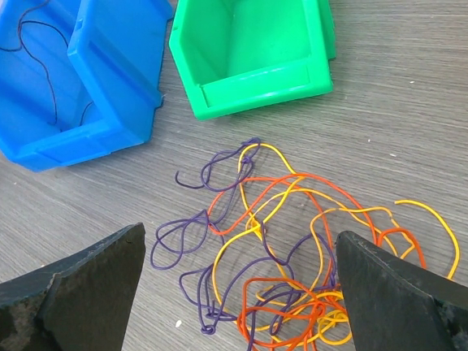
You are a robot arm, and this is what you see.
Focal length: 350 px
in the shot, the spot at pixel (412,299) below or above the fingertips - below
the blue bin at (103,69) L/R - left
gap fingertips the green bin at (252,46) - 10.4 inches
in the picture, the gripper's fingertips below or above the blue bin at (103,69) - below
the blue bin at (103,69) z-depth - 12.0 inches
